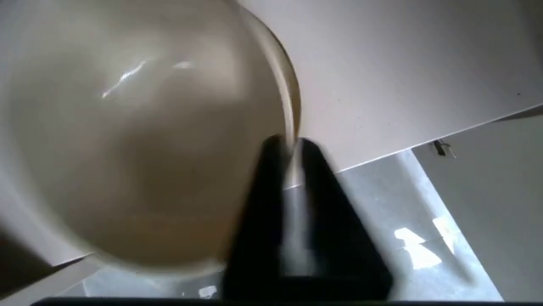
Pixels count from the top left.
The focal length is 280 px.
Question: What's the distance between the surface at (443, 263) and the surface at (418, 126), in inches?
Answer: 21.4 in.

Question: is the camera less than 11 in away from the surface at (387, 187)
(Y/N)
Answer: N.

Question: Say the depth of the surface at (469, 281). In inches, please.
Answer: 22.7 in.

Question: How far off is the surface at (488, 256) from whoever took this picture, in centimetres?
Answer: 42.7 cm.

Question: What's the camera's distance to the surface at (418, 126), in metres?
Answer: 0.184 m.

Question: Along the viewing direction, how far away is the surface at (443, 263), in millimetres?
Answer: 581 mm.

